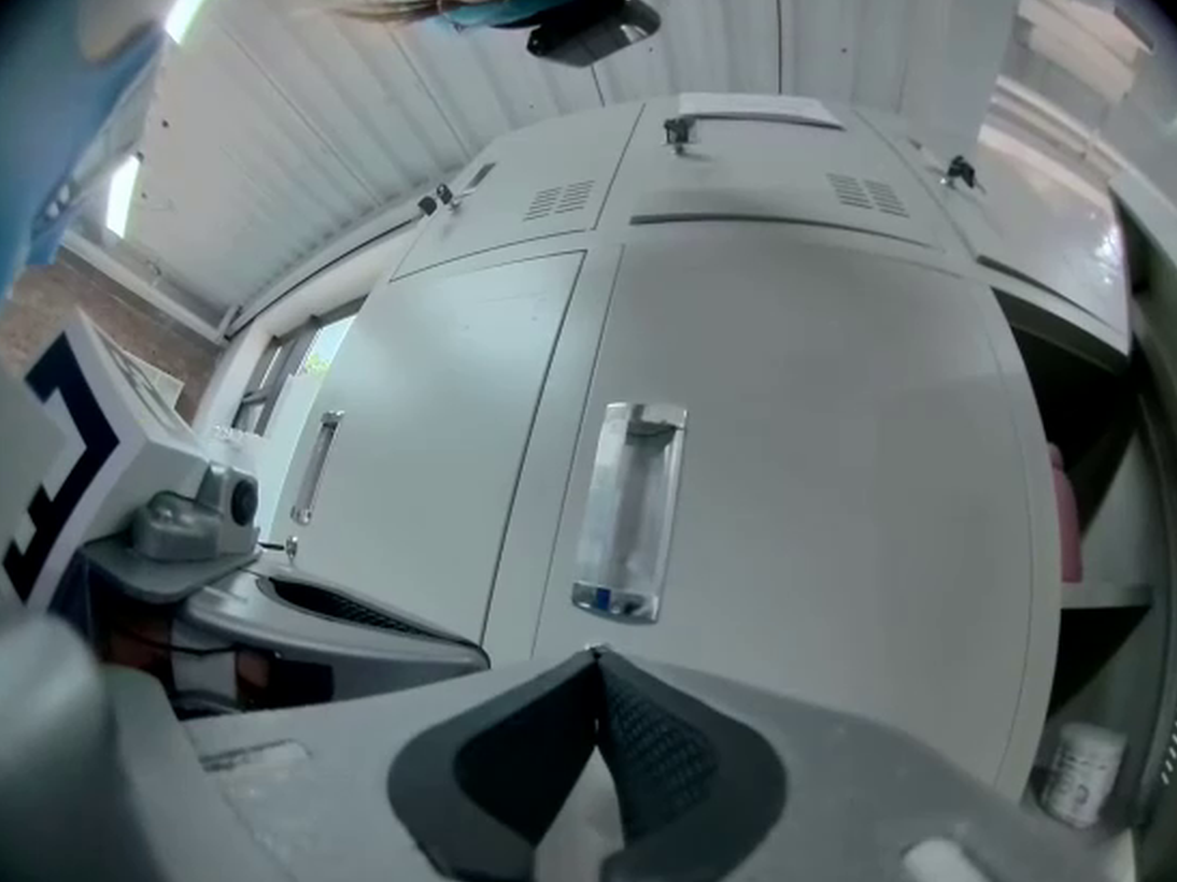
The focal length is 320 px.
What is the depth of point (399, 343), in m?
0.257
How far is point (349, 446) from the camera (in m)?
0.236
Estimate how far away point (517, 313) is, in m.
0.221
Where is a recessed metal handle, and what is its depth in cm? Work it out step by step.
Location: (629, 521)
Edge pixels: (613, 616), (648, 406)
Size in the image = √((648 − 613)² + (616 − 406)²) = 213 px
Real size ≈ 10.8 cm
Distance from the camera = focal length × real size / size in the image = 320 × 10.8 / 213 = 16.2 cm
